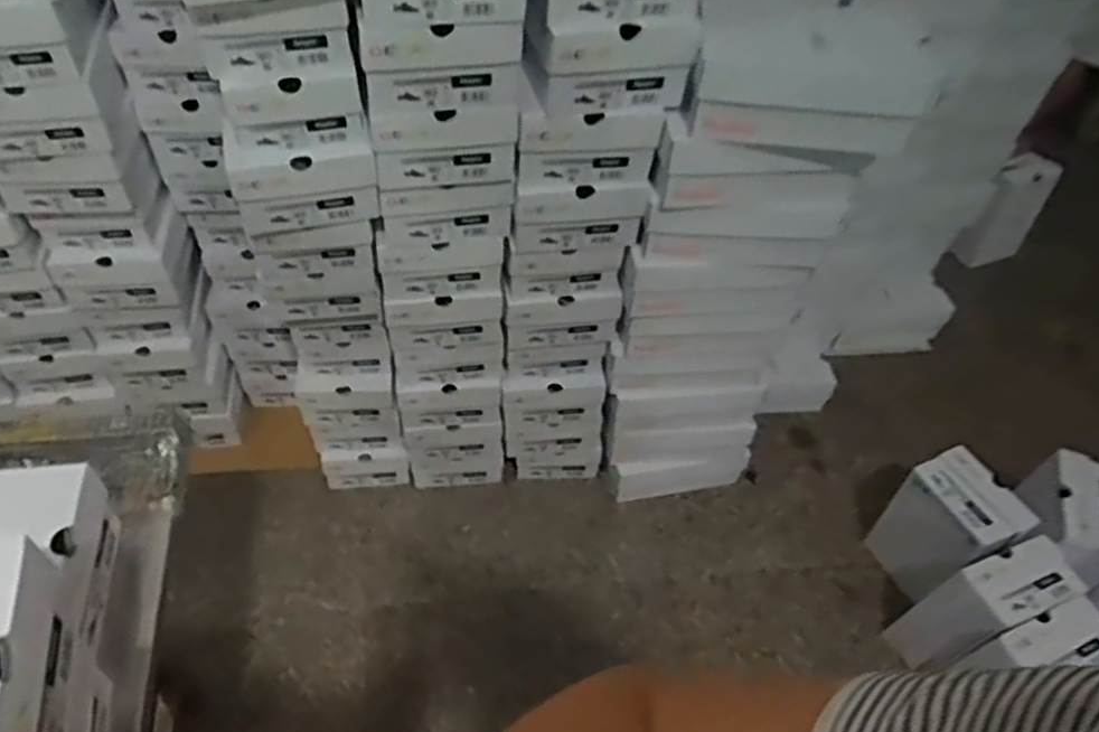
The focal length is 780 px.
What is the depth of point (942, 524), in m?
1.355
